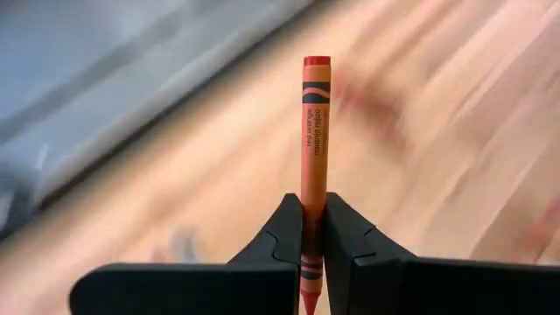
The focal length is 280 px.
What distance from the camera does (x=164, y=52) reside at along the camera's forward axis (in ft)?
1.237

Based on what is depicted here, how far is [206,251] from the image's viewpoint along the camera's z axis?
10.38 inches

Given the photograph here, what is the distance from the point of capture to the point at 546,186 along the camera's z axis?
0.269 meters

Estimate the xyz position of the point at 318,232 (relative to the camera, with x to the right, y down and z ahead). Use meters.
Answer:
(0.012, 0.023, 0.089)

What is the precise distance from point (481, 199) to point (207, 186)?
26.8cm

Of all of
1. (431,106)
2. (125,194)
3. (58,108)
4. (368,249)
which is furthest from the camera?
(58,108)

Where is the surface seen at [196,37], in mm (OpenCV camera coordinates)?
(-117, -168, 386)

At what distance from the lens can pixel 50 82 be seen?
1.195ft

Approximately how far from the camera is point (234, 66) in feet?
1.175

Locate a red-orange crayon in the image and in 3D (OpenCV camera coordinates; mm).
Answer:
(316, 131), at (10, -8, 85)

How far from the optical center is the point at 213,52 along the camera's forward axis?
354 mm

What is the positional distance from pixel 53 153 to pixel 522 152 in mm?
505

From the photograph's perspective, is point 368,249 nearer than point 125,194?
Yes

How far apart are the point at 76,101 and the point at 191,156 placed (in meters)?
0.178

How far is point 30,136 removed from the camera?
1.085 ft

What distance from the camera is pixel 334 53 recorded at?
358 mm

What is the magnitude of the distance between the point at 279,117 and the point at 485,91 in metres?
0.237

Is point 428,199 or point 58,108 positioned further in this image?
point 58,108
